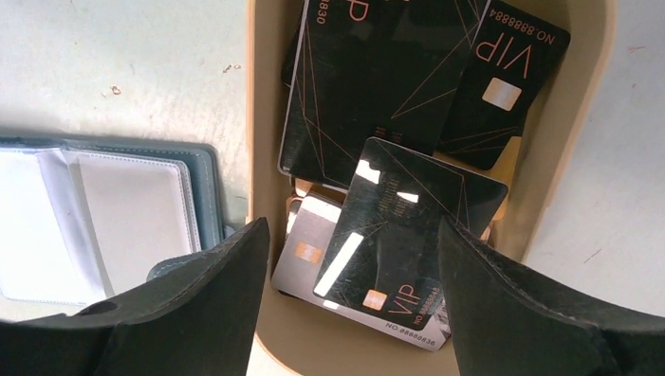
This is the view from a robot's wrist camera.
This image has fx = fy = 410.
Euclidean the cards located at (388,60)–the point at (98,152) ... 14.8 cm
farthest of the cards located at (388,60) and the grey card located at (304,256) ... The grey card
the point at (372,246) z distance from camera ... 16.7 cm
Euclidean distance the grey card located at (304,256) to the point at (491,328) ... 10.1 cm
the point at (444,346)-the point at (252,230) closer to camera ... The point at (252,230)
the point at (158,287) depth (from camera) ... 8.9 cm
